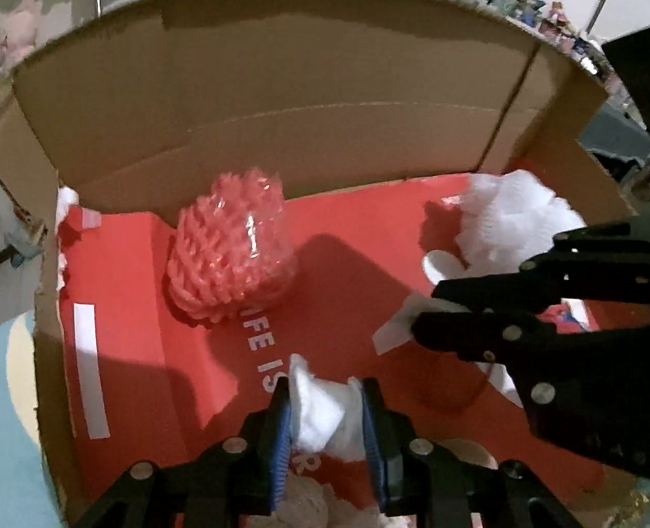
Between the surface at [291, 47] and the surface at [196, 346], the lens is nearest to the surface at [291, 47].
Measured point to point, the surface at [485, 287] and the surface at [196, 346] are 13.7 cm apart.
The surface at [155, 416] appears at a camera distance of 10.6 cm.
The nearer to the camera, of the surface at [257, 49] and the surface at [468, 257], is the surface at [257, 49].
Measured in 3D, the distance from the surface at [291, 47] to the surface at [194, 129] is 5.7 cm.
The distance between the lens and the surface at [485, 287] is 12.1 cm.
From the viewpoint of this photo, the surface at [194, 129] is 13.0 cm away.
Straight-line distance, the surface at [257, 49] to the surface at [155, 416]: 15.9 cm.
